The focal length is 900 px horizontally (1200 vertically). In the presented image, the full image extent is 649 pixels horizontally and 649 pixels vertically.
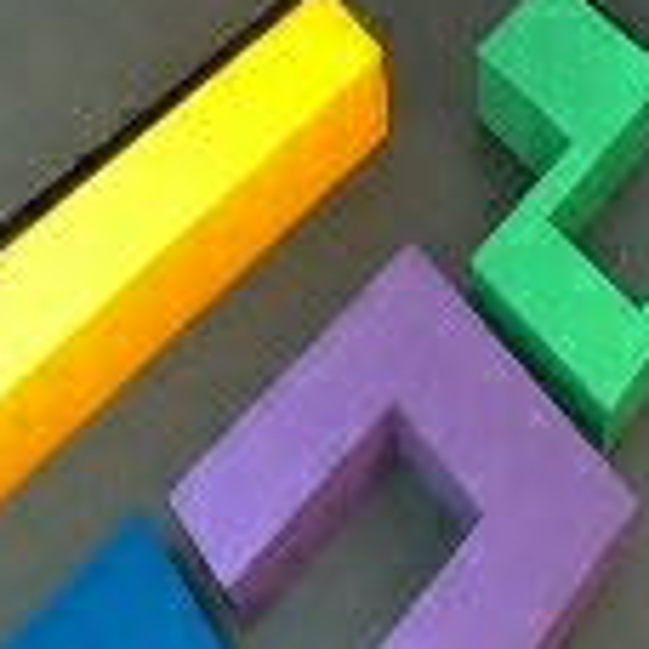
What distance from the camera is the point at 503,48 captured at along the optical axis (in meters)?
0.333

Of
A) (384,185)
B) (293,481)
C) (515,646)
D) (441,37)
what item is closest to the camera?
(515,646)

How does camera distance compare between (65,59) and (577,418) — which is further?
(65,59)

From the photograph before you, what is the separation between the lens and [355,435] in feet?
0.919

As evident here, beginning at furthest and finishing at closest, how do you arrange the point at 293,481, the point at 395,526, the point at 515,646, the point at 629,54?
the point at 629,54, the point at 395,526, the point at 293,481, the point at 515,646

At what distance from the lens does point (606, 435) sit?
0.287 metres

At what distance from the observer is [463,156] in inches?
13.92

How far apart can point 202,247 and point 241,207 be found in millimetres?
17

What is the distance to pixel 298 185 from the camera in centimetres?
34.0

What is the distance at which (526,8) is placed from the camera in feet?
1.112

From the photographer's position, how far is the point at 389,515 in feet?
0.986

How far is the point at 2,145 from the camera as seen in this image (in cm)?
35.8

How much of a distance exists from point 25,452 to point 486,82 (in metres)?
0.191

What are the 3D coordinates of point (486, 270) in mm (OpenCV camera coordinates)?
(55, -14, 296)

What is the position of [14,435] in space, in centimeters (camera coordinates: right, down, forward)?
(-9.9, 2.6, 31.0)

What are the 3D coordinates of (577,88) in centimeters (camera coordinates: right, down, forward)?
(9.4, -6.6, 32.0)

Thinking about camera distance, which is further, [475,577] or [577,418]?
[577,418]

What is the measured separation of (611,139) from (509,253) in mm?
54

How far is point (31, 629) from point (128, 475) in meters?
0.057

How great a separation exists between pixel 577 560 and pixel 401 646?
0.053m

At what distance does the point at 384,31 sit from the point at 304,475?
0.172 m

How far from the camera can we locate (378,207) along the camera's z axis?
349 millimetres

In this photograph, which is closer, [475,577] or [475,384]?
[475,577]
